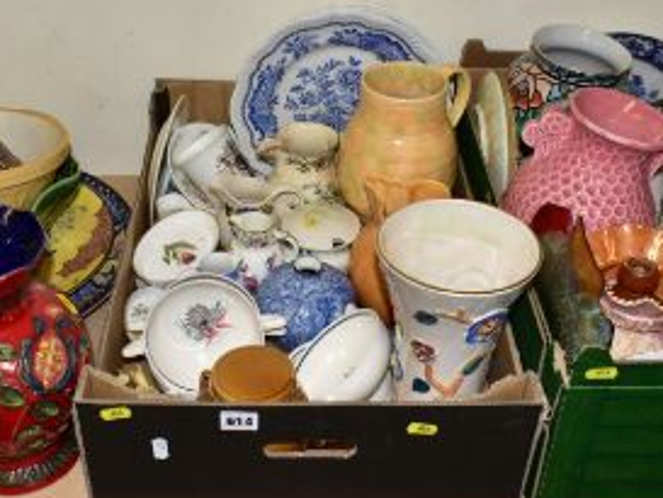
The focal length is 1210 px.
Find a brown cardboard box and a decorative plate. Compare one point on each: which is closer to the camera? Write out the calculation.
Brown cardboard box: at (319, 431), depth ≈ 102.9 cm
Decorative plate: at (316, 71), depth ≈ 135.8 cm
Compare the depths: 102.9 < 135.8
Closer: brown cardboard box
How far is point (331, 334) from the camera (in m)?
1.12
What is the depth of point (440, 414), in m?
1.02
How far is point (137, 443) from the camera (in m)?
1.04
